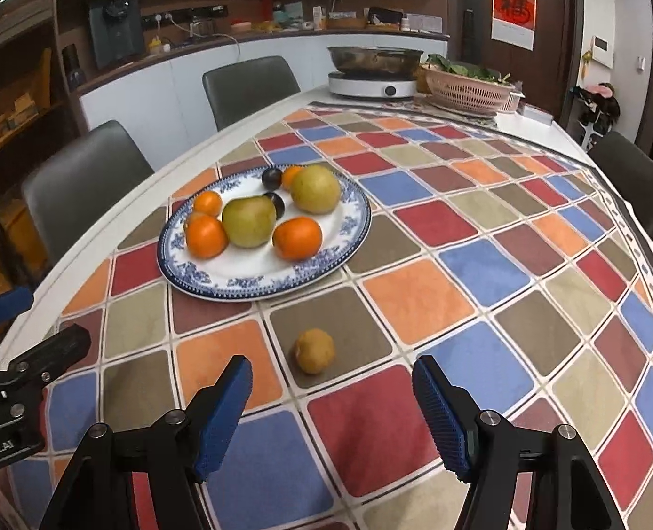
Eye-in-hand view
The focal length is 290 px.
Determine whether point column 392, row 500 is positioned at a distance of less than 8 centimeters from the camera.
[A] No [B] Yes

A

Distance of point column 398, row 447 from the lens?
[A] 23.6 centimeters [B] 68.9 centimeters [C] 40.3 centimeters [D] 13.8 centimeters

D

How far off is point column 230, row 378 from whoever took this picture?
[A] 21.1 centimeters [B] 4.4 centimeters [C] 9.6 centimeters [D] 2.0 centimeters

C

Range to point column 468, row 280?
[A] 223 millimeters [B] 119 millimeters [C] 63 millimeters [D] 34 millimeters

A

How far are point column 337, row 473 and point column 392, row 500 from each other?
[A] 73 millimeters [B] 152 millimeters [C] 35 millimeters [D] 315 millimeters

C

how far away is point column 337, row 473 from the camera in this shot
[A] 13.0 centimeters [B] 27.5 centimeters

A

